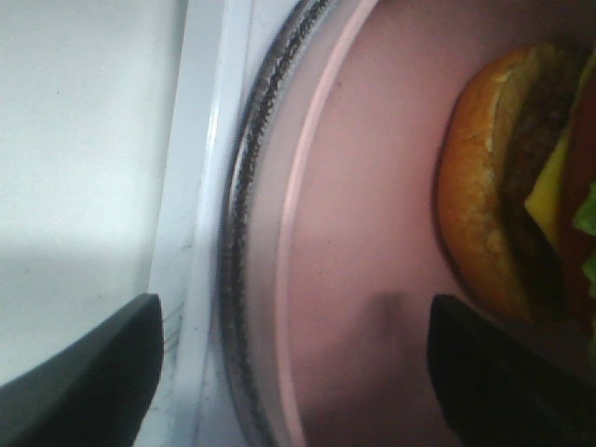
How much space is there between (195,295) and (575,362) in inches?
6.34

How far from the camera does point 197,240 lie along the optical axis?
12.4 cm

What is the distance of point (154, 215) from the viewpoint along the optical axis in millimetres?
164

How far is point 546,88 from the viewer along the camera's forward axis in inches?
6.22

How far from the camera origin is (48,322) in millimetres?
146

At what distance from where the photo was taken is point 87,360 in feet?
0.271

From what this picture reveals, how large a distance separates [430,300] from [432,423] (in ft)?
0.136

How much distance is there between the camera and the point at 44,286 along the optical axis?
14.5 centimetres

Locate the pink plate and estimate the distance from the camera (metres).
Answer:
(363, 186), 0.151 metres

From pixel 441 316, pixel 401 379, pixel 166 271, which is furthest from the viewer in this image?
pixel 401 379

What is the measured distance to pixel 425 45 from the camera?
0.520 ft

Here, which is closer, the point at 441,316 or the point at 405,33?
the point at 441,316

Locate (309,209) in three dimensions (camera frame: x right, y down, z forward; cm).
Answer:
(0.3, 0.1, 13.8)

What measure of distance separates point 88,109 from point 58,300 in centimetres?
6.1

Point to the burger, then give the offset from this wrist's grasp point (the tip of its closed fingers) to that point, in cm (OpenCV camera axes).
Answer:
[521,186], offset (6.9, -3.7, 2.4)

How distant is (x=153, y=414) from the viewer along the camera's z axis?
0.131 metres

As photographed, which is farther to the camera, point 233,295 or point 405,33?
point 405,33

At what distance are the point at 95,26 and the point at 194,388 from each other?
0.115m

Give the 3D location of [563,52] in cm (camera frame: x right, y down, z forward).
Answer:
(9.6, -5.5, 17.0)
